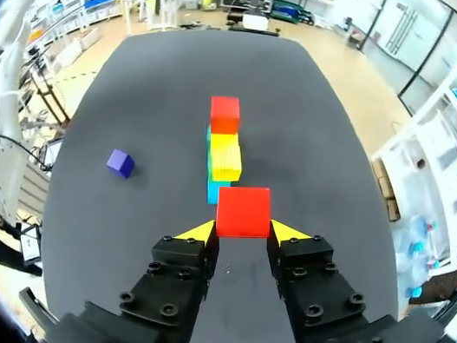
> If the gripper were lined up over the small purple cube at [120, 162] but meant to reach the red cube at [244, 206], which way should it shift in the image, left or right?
Right
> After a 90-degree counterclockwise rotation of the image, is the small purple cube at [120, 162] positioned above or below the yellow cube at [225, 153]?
Below
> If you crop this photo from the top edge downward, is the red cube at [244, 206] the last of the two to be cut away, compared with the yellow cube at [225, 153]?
Yes
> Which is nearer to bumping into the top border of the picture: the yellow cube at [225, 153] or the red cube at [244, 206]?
The yellow cube
